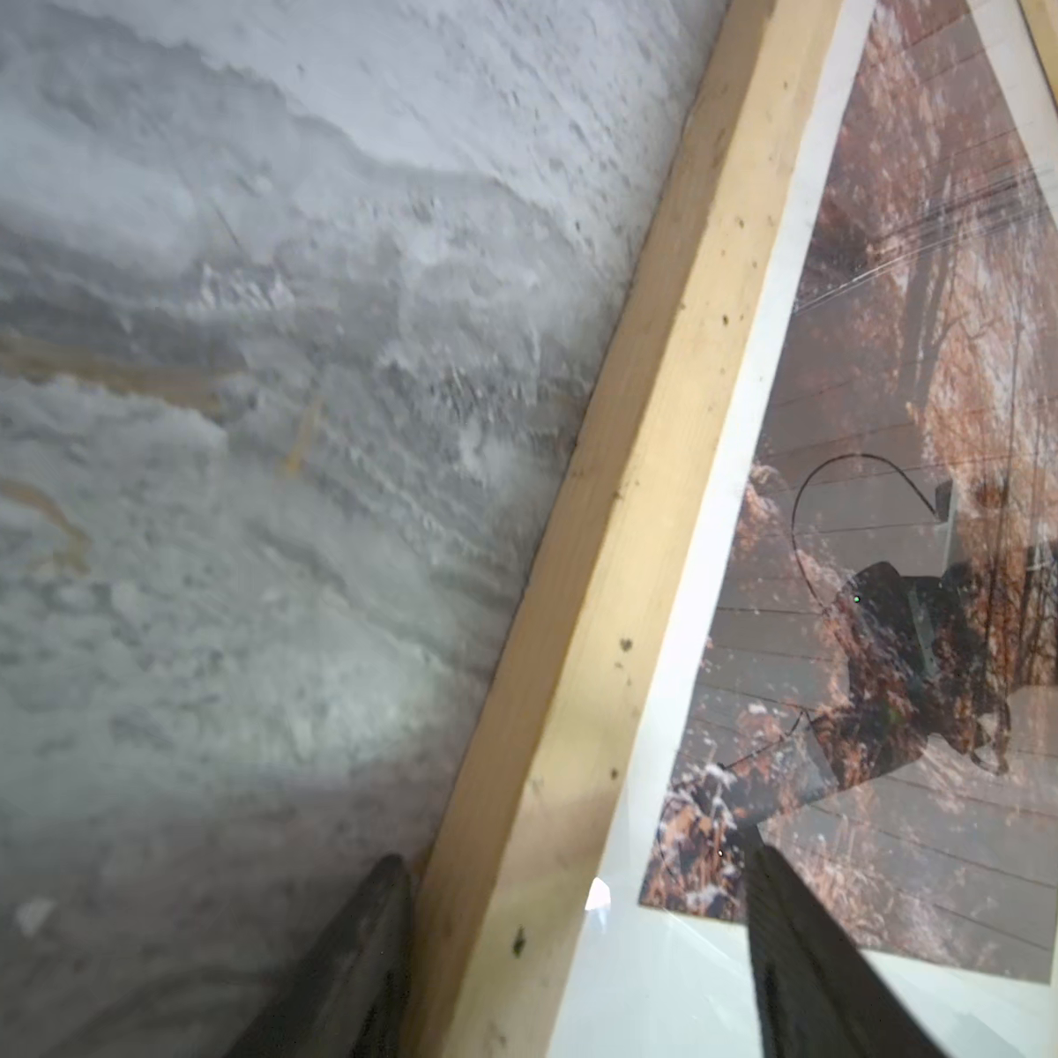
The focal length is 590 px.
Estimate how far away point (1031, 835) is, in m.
0.249
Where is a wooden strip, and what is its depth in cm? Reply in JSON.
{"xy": [517, 853], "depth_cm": 9.1}
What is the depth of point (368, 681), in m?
0.097
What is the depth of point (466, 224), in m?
0.110
